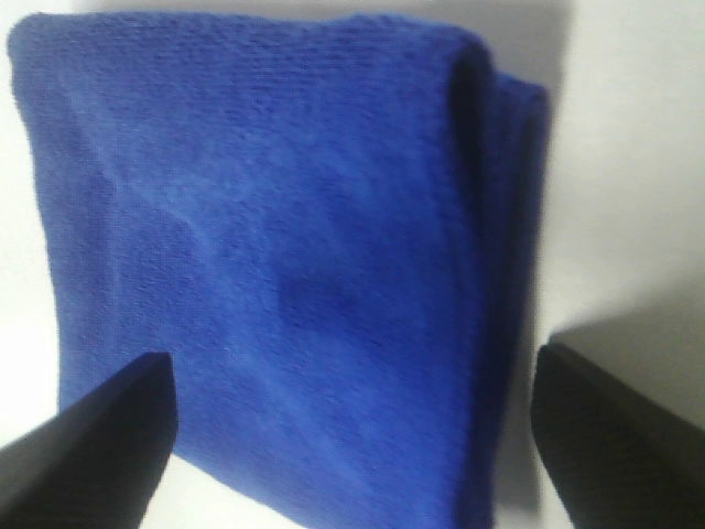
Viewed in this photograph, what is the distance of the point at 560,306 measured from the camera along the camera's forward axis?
0.103 meters

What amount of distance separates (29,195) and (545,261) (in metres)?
0.185

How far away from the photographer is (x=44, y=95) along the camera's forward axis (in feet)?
0.476

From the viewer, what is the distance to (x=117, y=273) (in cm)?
16.0

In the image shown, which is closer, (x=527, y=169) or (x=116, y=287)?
(x=527, y=169)

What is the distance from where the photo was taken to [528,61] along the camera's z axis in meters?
0.094

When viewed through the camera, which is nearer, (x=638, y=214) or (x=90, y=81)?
(x=638, y=214)

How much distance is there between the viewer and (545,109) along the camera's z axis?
3.75 inches

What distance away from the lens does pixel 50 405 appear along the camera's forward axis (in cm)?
24.8

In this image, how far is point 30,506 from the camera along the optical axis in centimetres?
6.8

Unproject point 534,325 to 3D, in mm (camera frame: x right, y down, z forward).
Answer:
(35, 16, 108)

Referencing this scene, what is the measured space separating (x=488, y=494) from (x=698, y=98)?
8.8 cm

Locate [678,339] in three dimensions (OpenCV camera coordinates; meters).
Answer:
(0.055, 0.016, 0.094)

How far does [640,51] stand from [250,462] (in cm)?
13.6

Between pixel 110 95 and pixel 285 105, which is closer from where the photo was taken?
pixel 285 105

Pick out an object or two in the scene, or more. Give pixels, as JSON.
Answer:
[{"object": "folded towel", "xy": [275, 252]}]

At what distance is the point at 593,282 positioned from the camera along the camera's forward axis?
0.324 feet
